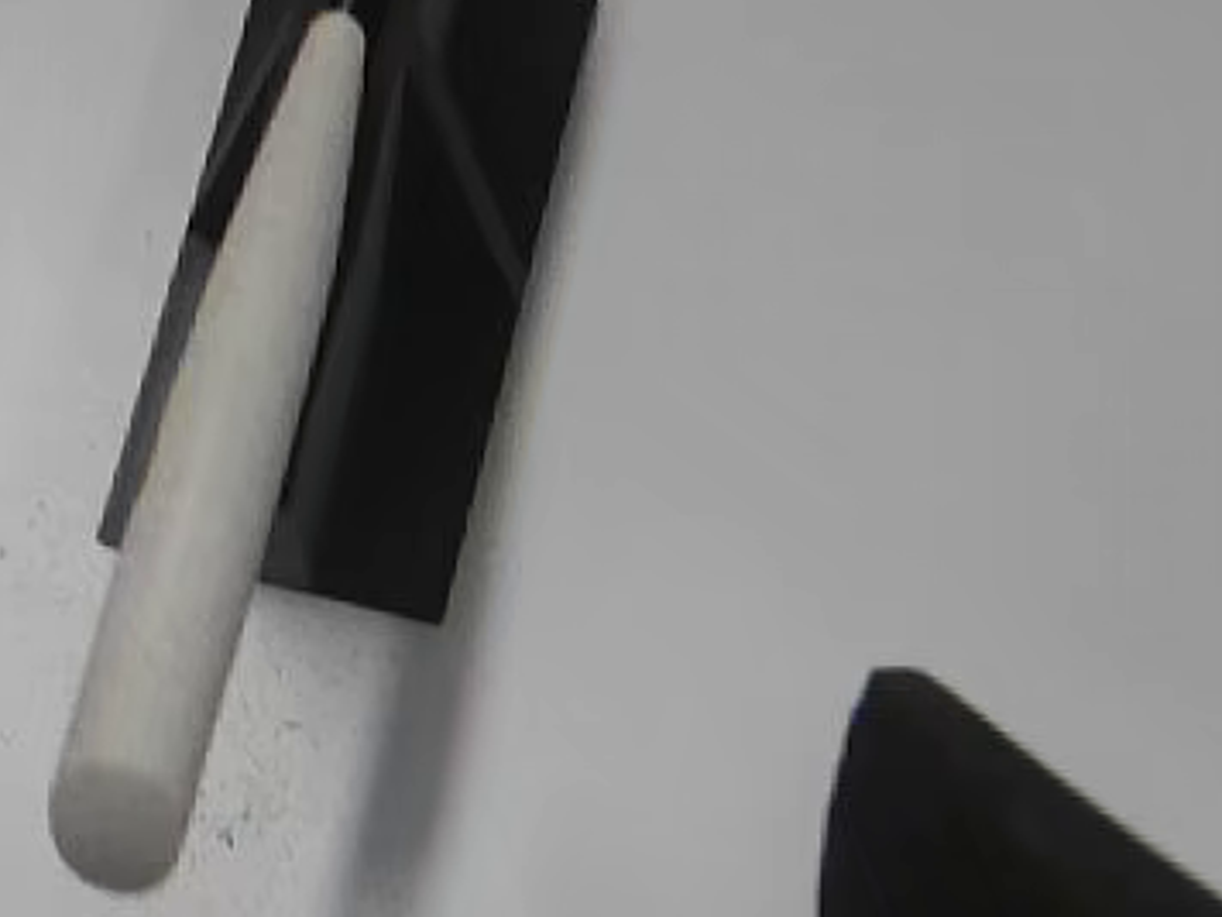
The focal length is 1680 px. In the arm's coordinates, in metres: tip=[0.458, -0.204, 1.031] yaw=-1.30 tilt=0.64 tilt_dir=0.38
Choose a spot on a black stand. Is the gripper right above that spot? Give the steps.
Black stand: at (447, 341)
Spot straight below the gripper: (482, 825)
Error right in the image ~ -0.005 m
Error up in the image ~ 0.107 m
Image right, in the arm's axes = (cos(yaw), sin(yaw)) = (cos(-1.30), sin(-1.30)) = (0.267, -0.964)
Image up, in the arm's axes = (-sin(yaw), cos(yaw)) = (0.964, 0.267)
Move = error right * image right + error up * image up = -0.005 * (0.267, -0.964) + 0.107 * (0.964, 0.267) = (0.102, 0.033) m
New position = tip + move = (0.458, -0.204) + (0.102, 0.033) = (0.560, -0.171) m
Distance to move = sqrt(0.102**2 + 0.033**2) = 0.107 m
Lined up (within 0.02 m)? 0.107 >= 0.02, so no
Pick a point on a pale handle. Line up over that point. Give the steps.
Pale handle: at (149, 705)
Spot straight below the gripper: (482, 825)
Error right in the image ~ -0.040 m
Error up in the image ~ 0.016 m
Image right, in the arm's axes = (cos(yaw), sin(yaw)) = (cos(-1.30), sin(-1.30)) = (0.267, -0.964)
Image up, in the arm's axes = (-sin(yaw), cos(yaw)) = (0.964, 0.267)
Move = error right * image right + error up * image up = -0.040 * (0.267, -0.964) + 0.016 * (0.964, 0.267) = (0.005, 0.043) m
New position = tip + move = (0.458, -0.204) + (0.005, 0.043) = (0.463, -0.161) m
Distance to move = sqrt(0.005**2 + 0.043**2) = 0.043 m
Already lined up (within 0.02 m)? 0.043 >= 0.02, so no
